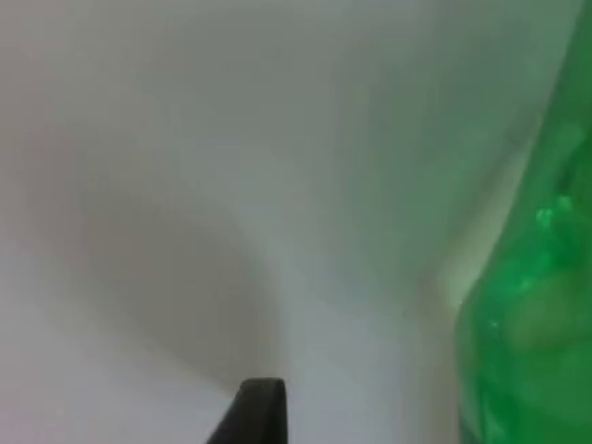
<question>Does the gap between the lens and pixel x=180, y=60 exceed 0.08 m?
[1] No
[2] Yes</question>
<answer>[2]</answer>
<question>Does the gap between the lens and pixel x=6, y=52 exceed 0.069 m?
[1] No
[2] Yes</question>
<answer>[2]</answer>
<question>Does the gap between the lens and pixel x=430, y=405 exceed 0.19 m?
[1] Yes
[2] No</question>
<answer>[2]</answer>
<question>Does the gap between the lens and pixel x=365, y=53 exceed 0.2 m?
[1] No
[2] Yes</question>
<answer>[1]</answer>
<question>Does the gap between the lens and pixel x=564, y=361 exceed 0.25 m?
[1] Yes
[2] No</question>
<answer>[2]</answer>
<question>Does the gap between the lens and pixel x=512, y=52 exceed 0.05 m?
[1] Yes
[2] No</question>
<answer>[1]</answer>
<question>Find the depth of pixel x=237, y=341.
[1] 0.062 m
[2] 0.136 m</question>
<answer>[2]</answer>
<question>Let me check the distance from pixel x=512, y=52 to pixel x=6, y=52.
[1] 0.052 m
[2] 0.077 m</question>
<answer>[2]</answer>
